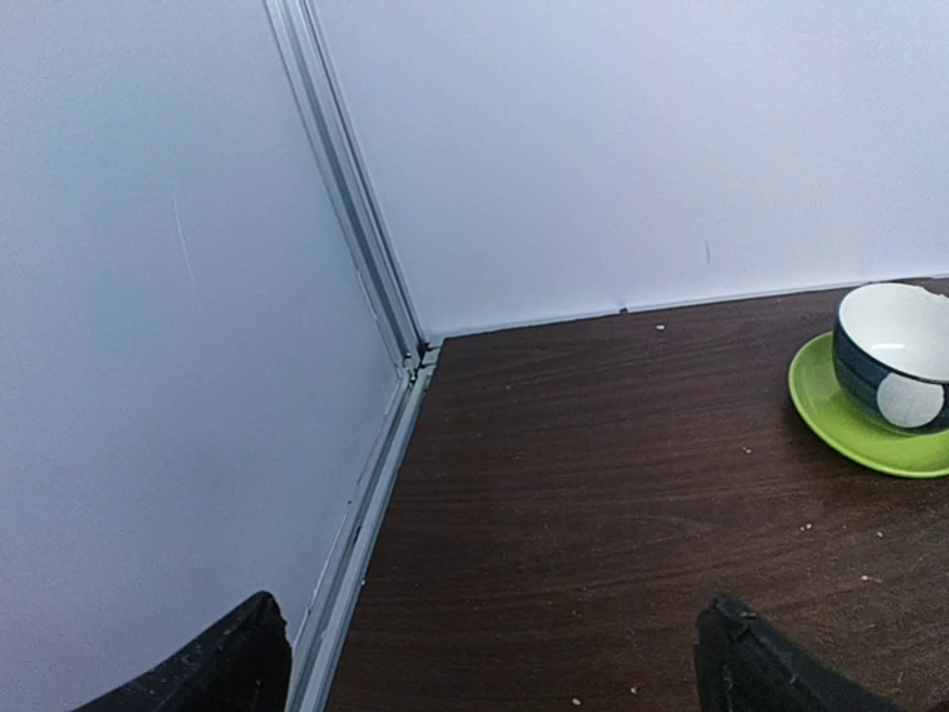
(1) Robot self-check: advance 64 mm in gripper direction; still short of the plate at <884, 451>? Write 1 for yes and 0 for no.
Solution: 1
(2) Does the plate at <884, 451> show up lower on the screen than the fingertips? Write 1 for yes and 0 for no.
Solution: 0.
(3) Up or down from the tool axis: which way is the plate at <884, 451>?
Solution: Shift down.
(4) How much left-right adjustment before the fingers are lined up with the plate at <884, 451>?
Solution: 23.5 cm right, more or less.
